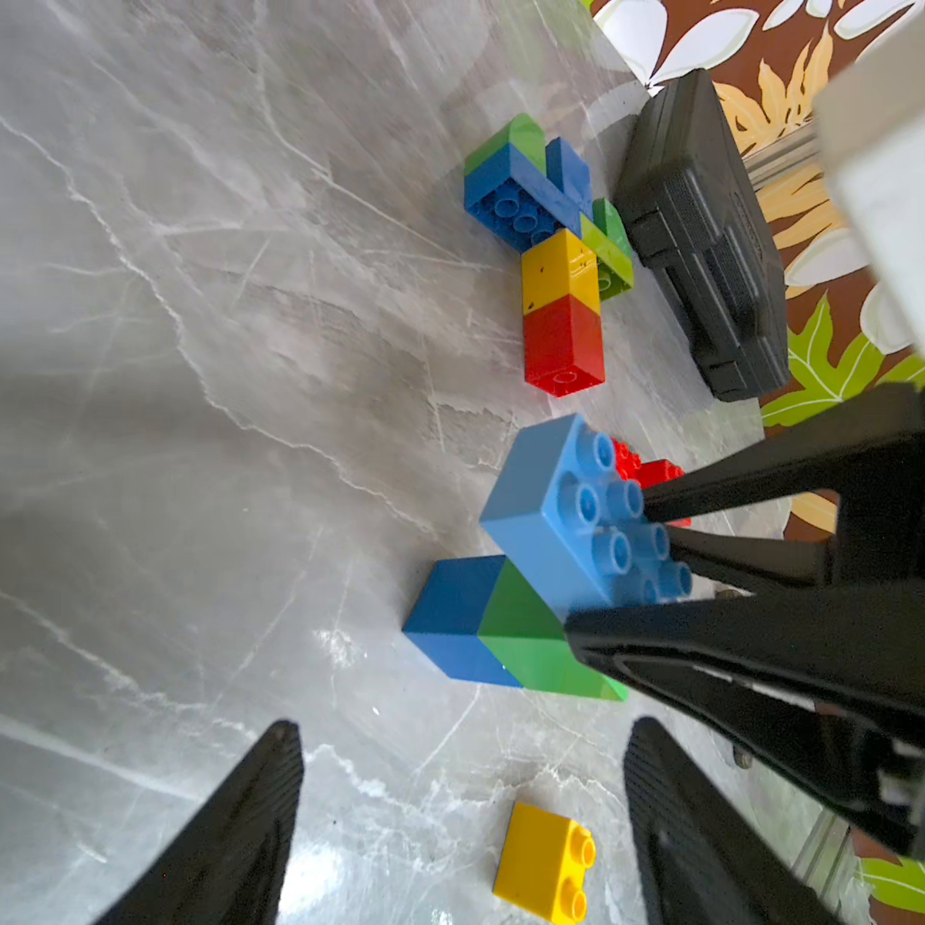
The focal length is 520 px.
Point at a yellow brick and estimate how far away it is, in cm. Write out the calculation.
Pixel: (546, 845)
Edges: (502, 855), (584, 875)
Apparent size = √((584 − 502)² + (875 − 855)²) = 84 px
Real size ≈ 3.2 cm
Distance from the camera = focal length × real size ÷ apparent size = 520 × 3.2 ÷ 84 = 19.8 cm
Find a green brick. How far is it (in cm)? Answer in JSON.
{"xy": [521, 630], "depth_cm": 15.9}
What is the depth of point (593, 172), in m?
0.41
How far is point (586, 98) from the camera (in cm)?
42.2
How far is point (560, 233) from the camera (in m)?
0.29
